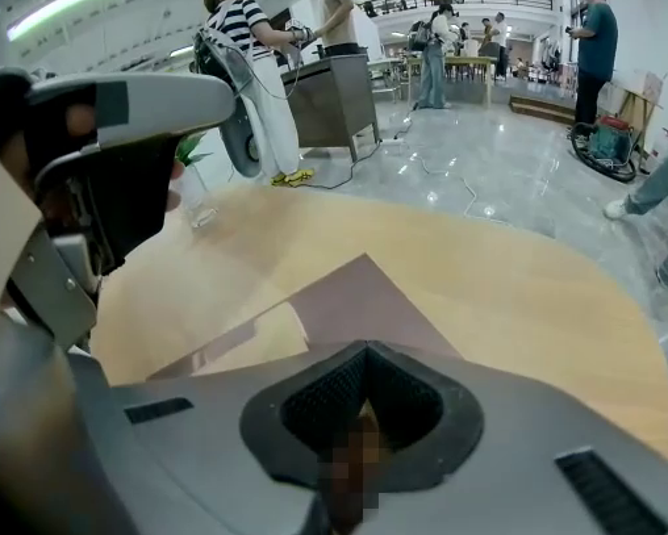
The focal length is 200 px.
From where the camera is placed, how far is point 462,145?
3.837 ft

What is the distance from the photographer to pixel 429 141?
1.319 m

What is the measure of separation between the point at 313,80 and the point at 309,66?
0.101 metres

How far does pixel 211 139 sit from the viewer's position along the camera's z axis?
225.1cm

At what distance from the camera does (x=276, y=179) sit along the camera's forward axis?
54.83 inches

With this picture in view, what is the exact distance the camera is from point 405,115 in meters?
1.948

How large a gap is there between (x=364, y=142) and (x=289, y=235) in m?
1.738

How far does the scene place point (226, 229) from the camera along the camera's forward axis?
317 mm

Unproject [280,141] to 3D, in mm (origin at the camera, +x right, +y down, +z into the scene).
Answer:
(-361, -782, 1104)

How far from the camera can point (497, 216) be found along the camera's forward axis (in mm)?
702

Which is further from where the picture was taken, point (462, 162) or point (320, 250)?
point (462, 162)

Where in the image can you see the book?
(362,297)

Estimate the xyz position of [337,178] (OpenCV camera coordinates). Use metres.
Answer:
(0.011, -0.605, 1.266)

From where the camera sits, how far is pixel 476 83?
1.855 metres

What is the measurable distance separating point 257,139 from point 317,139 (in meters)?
0.606

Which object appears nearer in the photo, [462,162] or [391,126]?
[462,162]

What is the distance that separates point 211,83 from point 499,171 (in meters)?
1.437
